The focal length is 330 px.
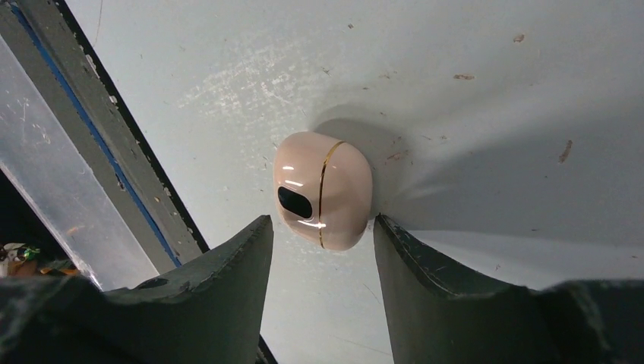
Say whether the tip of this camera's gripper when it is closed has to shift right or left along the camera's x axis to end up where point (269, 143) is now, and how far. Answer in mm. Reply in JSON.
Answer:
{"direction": "left", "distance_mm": 28}

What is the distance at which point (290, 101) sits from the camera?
0.477 ft

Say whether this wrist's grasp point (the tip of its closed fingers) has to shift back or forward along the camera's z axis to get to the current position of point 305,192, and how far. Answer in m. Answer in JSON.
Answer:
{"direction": "back", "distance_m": 0.018}

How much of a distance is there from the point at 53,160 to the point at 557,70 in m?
0.473

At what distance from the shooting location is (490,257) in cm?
12.8

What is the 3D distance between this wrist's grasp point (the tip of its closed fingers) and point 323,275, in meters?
0.062

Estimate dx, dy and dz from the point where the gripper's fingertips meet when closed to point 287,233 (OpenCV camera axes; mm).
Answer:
(-22, 13, 47)

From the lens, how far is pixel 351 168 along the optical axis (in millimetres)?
127

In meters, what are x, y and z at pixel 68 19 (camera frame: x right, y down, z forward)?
(-0.168, -0.108, 0.212)

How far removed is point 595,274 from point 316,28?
0.427ft

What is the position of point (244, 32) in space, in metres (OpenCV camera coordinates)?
(-0.034, -0.065, 0.140)

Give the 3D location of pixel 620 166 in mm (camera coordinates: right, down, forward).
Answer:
(83, -5, 91)

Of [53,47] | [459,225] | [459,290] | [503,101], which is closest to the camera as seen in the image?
[459,290]

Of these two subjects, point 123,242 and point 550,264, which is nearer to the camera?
point 550,264

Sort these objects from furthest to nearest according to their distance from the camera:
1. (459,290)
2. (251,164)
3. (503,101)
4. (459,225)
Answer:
1. (251,164)
2. (459,225)
3. (503,101)
4. (459,290)

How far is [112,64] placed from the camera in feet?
0.696

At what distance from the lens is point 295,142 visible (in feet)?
0.445

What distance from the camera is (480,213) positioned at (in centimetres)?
12.2

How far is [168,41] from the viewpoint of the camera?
0.171 m

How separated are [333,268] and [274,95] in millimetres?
102

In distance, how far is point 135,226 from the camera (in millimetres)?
327

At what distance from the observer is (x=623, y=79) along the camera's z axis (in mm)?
82

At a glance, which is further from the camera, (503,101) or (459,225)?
(459,225)

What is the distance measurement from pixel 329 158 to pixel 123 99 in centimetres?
18.1

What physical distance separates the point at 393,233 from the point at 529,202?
4.7 cm

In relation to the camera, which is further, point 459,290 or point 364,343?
point 364,343

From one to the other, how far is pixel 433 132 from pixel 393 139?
0.052 feet
